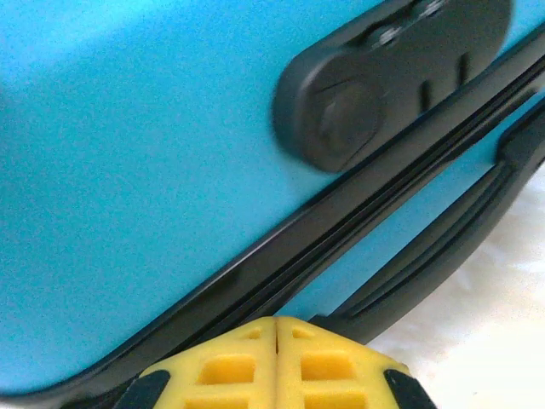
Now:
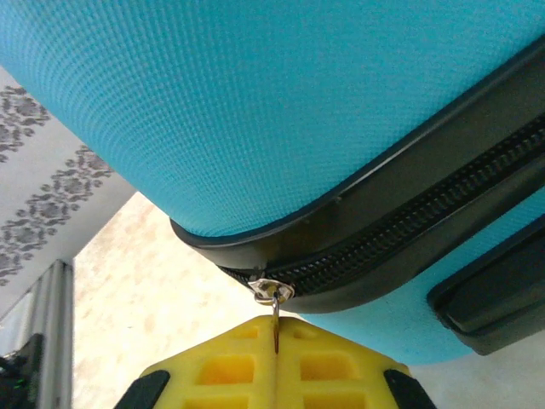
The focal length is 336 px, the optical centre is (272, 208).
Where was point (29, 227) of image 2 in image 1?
out of view
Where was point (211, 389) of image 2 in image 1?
on the gripper
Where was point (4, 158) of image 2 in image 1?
out of view
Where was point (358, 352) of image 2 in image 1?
on the gripper
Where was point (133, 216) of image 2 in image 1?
out of view
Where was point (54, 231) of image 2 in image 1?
out of view
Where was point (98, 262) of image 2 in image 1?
out of view
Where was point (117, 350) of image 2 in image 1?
out of view
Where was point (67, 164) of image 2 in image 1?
out of view
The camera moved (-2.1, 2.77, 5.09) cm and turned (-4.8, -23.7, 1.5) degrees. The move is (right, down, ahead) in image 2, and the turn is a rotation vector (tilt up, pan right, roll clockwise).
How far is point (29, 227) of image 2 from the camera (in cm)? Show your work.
In image 1: out of view, so can't triangulate
Depth ≈ 58.2 cm
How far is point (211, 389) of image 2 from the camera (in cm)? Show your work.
In image 1: it moves with the camera, so can't triangulate
Depth ≈ 5.8 cm
